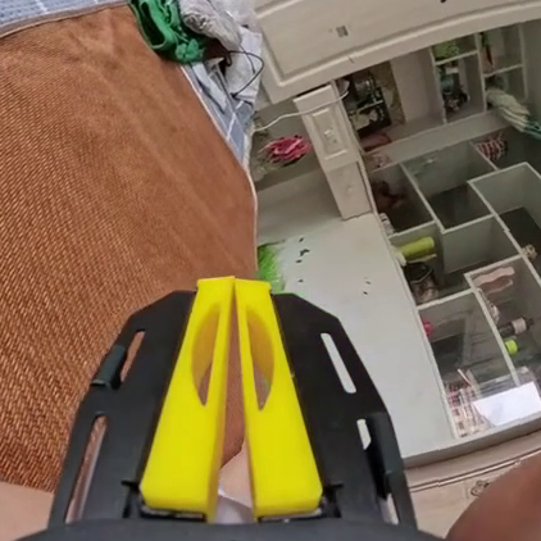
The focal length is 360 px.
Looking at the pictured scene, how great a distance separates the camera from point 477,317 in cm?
283.9

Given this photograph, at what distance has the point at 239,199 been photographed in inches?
64.54

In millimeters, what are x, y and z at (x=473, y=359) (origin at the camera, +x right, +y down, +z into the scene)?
(1757, 740, 2778)

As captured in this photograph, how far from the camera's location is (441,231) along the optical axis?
3401 millimetres

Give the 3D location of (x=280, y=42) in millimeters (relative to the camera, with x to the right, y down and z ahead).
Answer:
(104, -1769, 2500)

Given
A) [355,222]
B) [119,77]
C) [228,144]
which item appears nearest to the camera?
[119,77]

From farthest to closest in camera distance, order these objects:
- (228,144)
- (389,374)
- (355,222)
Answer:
(355,222) → (389,374) → (228,144)

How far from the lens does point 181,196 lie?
3.478 ft

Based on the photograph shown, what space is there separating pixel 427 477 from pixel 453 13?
356.8 centimetres

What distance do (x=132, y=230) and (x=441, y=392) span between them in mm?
2533

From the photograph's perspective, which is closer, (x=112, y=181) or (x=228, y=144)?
(x=112, y=181)

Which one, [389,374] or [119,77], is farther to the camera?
[389,374]

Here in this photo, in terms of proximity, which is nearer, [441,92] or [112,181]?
[112,181]

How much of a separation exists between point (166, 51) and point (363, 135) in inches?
126.20

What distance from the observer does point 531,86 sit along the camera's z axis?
3278mm

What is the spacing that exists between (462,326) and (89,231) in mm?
3261

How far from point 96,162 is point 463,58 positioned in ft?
14.164

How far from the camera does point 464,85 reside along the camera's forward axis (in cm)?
362.2

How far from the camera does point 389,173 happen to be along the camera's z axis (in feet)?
13.653

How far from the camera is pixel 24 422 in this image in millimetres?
360

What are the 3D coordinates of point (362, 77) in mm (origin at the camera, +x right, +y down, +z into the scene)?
(1028, -2100, 3578)

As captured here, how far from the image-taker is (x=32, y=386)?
39.4 centimetres

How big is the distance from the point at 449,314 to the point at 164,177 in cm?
284.0
